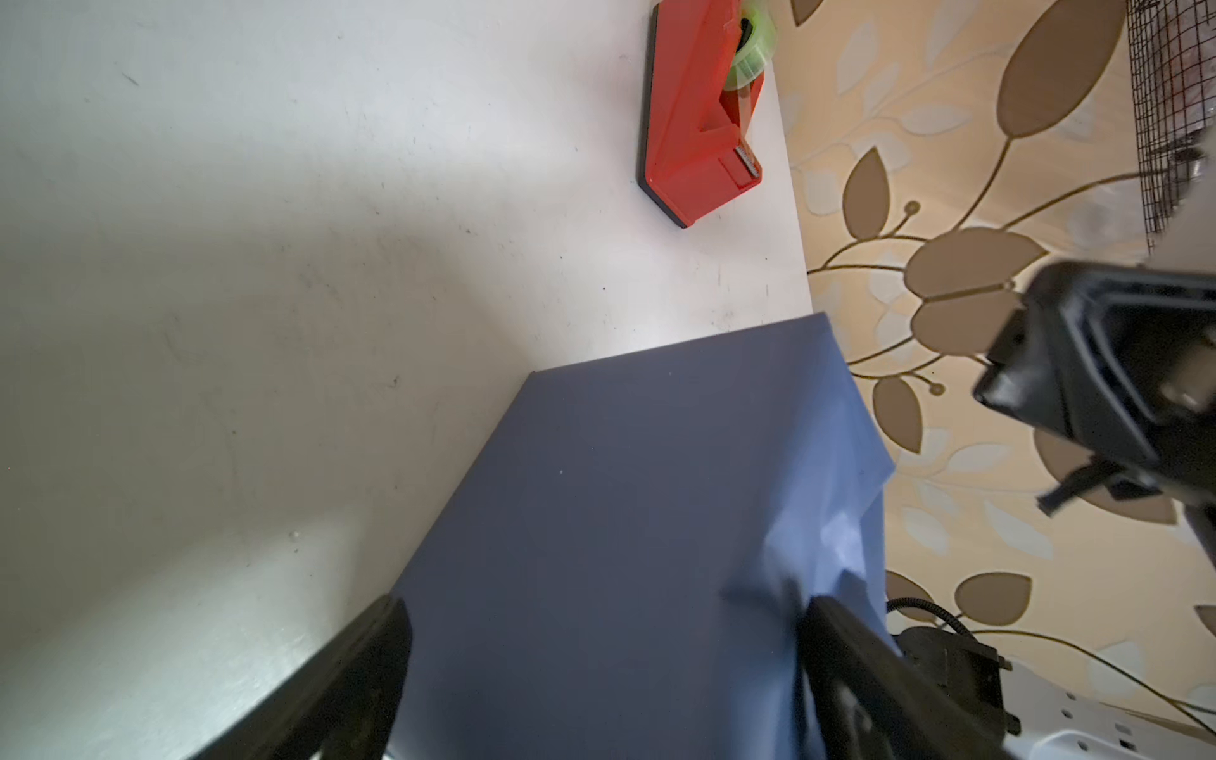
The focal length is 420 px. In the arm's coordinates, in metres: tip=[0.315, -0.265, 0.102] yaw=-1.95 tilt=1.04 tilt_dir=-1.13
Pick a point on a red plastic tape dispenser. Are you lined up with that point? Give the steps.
Red plastic tape dispenser: pixel (697, 119)
Going straight down, the gripper lands at: (602, 625)
Offset right in the picture ≈ 0.138 m
Offset up in the picture ≈ 0.239 m
Picture right, in the arm's axes = (cos(yaw), sin(yaw)) = (cos(-1.95), sin(-1.95)) = (-0.370, -0.929)
Picture up, in the arm's axes = (-sin(yaw), cos(yaw)) = (0.929, -0.370)
Move = offset right × picture right + offset up × picture up = 0.138 × (-0.370, -0.929) + 0.239 × (0.929, -0.370) = (0.171, -0.217) m
Goal = tip + move = (0.315, -0.265) + (0.171, -0.217) = (0.486, -0.482) m
Distance to move = √(0.171² + (-0.217)²) = 0.276 m
Lined up (within 0.02 m)? 0.276 ≥ 0.02, so no
